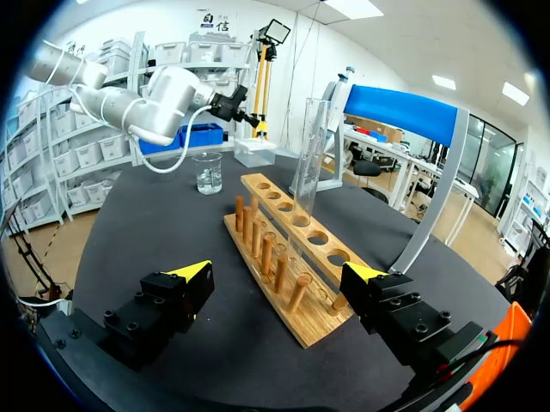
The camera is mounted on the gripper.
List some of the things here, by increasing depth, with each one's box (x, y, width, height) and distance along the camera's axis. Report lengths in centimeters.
wooden test tube rack: [224, 173, 144, 175], 17.4 cm
glass beaker: [192, 153, 31, 42], 35.7 cm
clear plastic box: [234, 138, 43, 29], 52.3 cm
white storage bin: [218, 43, 30, 22], 127.8 cm
black office chair: [353, 160, 35, 43], 143.9 cm
blue plastic bin: [178, 123, 45, 25], 153.7 cm

